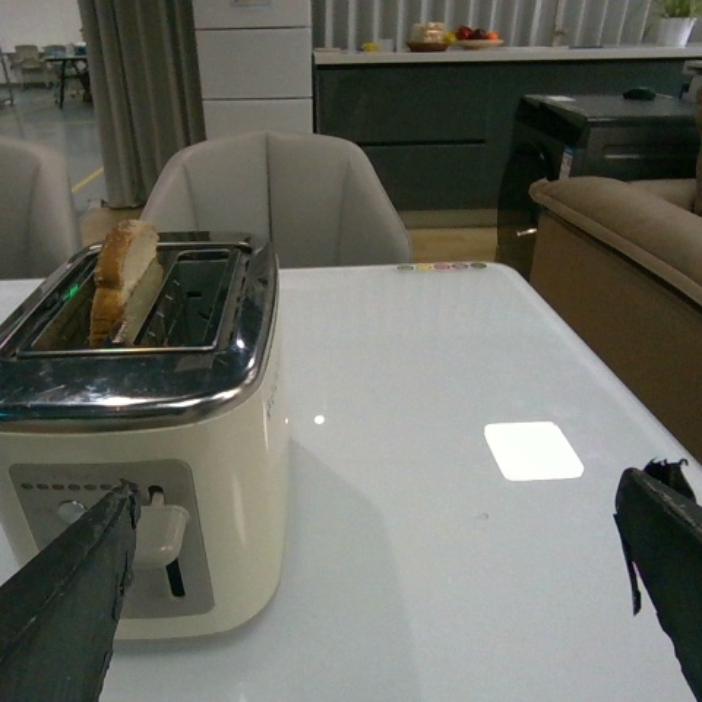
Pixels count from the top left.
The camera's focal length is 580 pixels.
Q1. How far in front of the end effector tip, along its axis, is the bread? (Unit: metres) A rough figure will do. Reply in plain English.
A1. 0.25 metres along the approach axis.

Q2. Sideways, where's the bread compared to the fingertips? (Unit: metres) A rough figure will do. Reply in plain English.
A2. It's 0.11 metres left.

Q3. how far forward must the claw go to be level with the toaster
(Unit: metres) A rough figure will do. Reply in plain English.
A3. Roughly 0.13 metres.

Q4. Is the toaster to your left, gripper-wise? (Y/N)
A4. Y.

